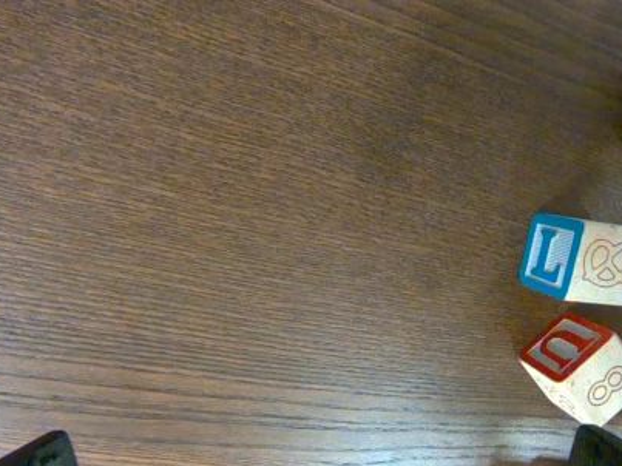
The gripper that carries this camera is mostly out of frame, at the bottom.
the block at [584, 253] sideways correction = right by 9.3 centimeters
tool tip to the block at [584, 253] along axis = 9.5 centimeters
